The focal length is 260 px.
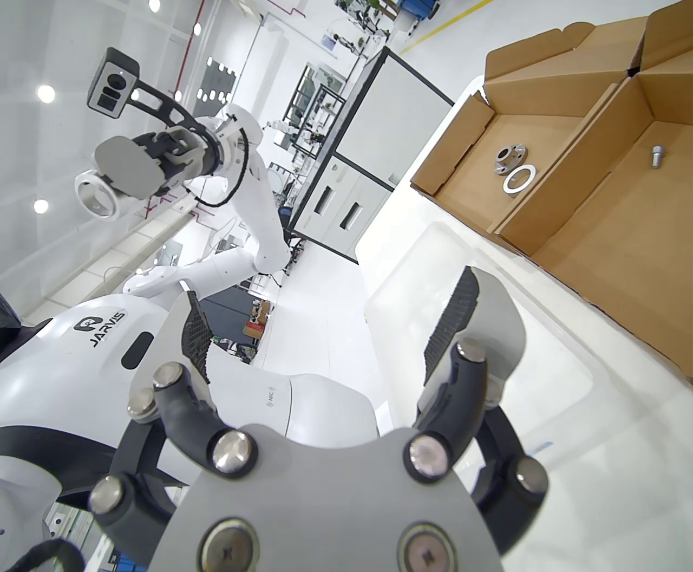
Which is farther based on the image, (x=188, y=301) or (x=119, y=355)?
(x=119, y=355)

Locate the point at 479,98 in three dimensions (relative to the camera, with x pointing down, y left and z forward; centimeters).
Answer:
(-36.7, -30.6, 50.3)

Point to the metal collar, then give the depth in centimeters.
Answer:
(98,198), 23.9 centimeters

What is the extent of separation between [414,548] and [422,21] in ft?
19.423

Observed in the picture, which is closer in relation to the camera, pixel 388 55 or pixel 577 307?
pixel 577 307

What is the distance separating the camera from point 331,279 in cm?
343.6

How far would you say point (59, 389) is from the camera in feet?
0.983

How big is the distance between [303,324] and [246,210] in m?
3.294

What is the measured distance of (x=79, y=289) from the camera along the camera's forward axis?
4.919 metres

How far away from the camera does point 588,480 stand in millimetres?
192

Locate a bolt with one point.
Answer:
(656, 158)

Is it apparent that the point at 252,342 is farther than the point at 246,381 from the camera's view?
Yes

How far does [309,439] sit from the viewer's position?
1.368 feet

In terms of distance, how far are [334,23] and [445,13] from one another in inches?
101.98

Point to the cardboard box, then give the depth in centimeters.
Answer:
[542, 87], 35.7 centimeters

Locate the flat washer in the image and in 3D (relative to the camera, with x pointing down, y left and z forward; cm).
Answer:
(520,179), at (-15.5, -29.9, 39.1)

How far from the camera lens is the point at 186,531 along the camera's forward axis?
0.046m

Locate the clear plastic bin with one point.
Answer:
(402, 270)

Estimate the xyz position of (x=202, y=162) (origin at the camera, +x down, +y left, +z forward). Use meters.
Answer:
(-0.148, 0.167, 0.332)

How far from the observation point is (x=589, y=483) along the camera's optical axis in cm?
19.0

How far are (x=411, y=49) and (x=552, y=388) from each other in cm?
540.8

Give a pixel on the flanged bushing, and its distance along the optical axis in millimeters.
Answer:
(508, 155), 408 millimeters

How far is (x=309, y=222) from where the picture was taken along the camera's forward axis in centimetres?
105.0
